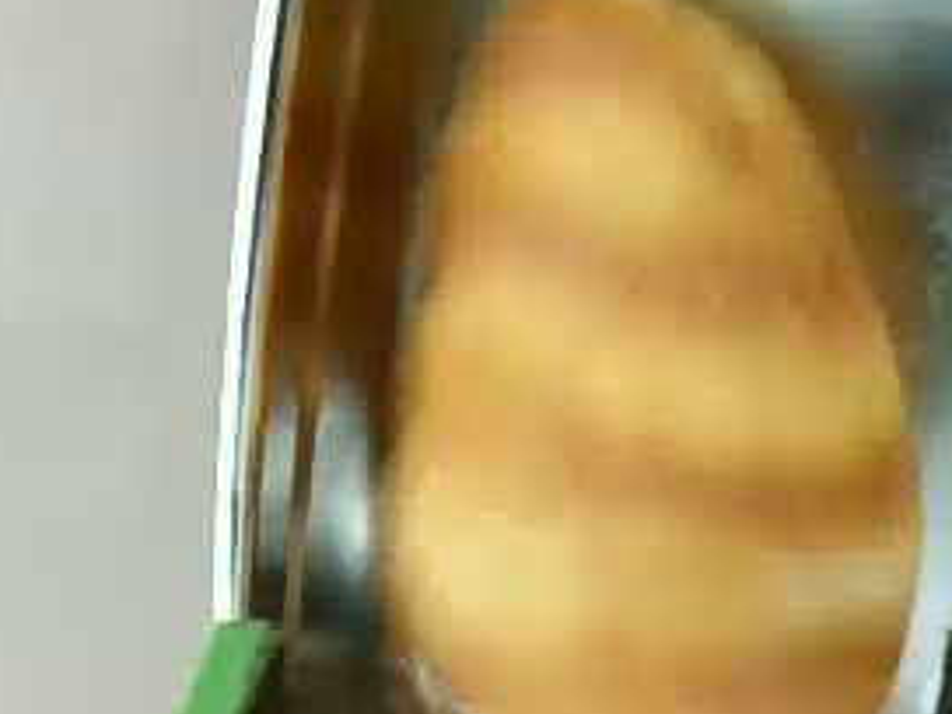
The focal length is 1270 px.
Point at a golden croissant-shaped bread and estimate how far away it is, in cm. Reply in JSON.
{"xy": [656, 509], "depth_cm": 14.4}
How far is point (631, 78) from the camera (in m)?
0.14
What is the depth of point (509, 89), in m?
0.14
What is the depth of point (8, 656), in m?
0.26
